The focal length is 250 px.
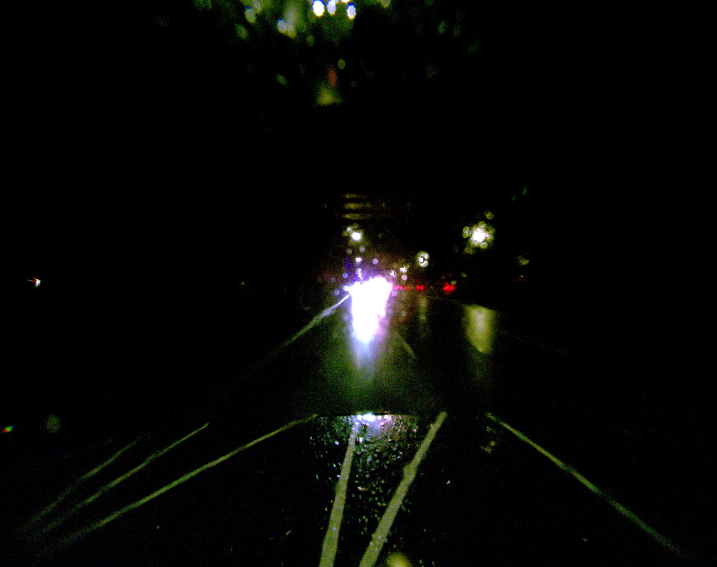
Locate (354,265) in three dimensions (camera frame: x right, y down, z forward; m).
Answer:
(-1.32, -4.94, 59.14)

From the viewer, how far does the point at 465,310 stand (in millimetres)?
14202

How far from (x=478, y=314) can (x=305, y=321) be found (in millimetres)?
8171

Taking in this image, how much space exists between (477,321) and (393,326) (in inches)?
141

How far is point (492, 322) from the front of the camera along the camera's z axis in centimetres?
990

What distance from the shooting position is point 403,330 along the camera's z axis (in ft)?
29.3

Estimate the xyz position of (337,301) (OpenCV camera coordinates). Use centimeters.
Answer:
(-194, 131, 2170)

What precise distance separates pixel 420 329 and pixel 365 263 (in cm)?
4903

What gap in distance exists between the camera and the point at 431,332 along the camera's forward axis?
335 inches

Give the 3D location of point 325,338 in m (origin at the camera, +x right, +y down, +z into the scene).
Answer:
(-1.05, 1.60, 7.73)

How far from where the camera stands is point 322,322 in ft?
37.2

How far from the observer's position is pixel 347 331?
8.75m

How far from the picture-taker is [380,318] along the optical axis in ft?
39.5

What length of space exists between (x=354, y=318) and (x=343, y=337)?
4278 mm

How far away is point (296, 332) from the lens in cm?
792

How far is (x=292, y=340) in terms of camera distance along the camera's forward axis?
7006mm
